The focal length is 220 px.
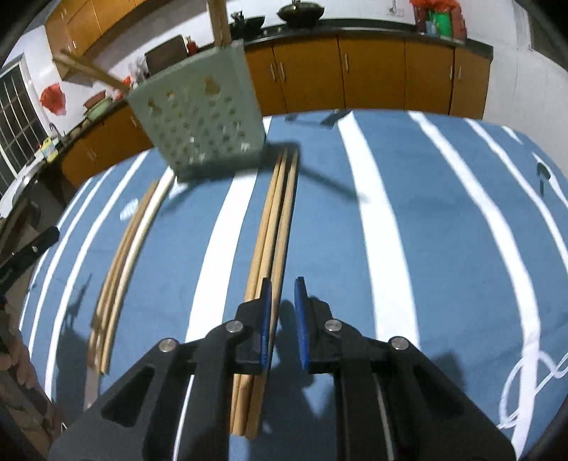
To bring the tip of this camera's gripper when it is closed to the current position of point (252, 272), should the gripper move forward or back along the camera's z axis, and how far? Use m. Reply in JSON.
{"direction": "forward", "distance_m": 0.028}

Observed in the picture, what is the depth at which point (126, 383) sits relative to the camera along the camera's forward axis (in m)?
0.040

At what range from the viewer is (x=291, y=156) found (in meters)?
0.250

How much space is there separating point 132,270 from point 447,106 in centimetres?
181.0

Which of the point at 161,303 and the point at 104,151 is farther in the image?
the point at 104,151

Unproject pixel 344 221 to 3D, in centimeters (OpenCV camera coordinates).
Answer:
(5.1, -0.8, 17.6)

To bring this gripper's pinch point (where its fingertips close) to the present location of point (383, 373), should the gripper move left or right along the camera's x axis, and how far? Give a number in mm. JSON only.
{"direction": "right", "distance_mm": 34}

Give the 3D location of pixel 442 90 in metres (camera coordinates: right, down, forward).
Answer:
(1.077, -0.951, 0.935)

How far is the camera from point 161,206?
0.802 ft

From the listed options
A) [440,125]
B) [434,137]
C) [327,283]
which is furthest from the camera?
[440,125]

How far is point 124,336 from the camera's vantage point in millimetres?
143

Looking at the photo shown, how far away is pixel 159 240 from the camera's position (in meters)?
0.208

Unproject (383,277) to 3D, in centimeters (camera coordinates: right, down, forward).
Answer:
(7.1, 3.2, 13.9)

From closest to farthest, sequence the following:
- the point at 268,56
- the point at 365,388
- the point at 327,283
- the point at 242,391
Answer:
the point at 365,388, the point at 242,391, the point at 327,283, the point at 268,56

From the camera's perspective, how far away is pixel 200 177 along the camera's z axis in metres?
0.260

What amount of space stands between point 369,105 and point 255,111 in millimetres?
1327

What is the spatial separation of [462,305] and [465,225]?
7.8cm

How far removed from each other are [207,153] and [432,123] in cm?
34.3

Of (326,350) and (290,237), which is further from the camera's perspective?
(290,237)

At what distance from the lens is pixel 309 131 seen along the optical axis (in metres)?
0.284

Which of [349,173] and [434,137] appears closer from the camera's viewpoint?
[349,173]

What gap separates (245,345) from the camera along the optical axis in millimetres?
68

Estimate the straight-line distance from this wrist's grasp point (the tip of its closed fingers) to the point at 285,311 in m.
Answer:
0.020

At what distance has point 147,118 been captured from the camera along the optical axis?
0.183m

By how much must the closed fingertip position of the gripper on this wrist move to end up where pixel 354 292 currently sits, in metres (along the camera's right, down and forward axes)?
(0.047, 0.005, 0.009)

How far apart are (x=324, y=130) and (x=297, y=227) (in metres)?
0.174

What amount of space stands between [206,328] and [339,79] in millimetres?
1408
